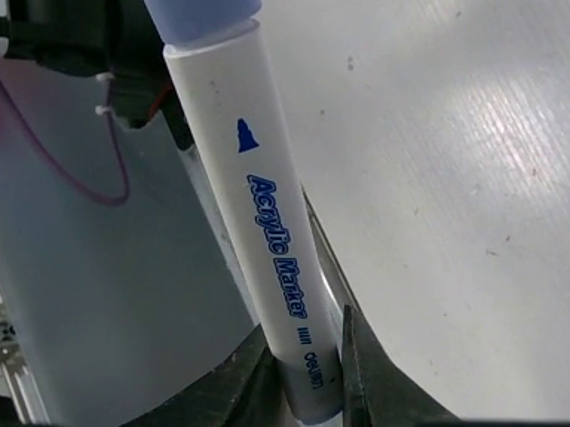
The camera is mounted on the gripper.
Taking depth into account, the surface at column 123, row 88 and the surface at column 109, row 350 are 11.5 in apart.
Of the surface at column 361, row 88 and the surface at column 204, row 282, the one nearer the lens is the surface at column 361, row 88.
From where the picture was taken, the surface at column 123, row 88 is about 20.1 in away.
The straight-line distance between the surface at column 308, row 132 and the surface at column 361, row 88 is 2.2 in.
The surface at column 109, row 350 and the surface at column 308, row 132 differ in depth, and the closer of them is the surface at column 308, row 132.
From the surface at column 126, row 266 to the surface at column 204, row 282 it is 4.6 in.
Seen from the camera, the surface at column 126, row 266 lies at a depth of 23.9 in.
